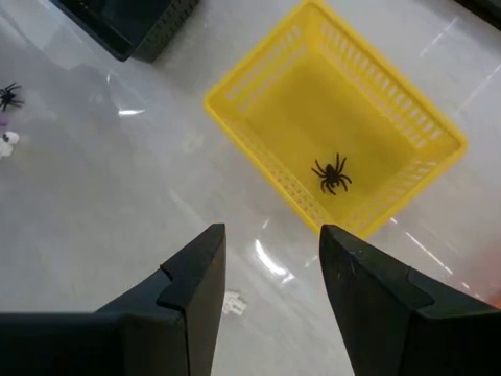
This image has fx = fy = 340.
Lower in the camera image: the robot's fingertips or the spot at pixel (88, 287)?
The spot at pixel (88, 287) is lower in the camera image.
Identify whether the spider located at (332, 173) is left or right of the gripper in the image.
Easy: right.
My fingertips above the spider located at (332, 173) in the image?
No.
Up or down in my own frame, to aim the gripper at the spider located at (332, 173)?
It's down in the gripper's frame.
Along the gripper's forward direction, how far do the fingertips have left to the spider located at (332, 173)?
174 mm forward.
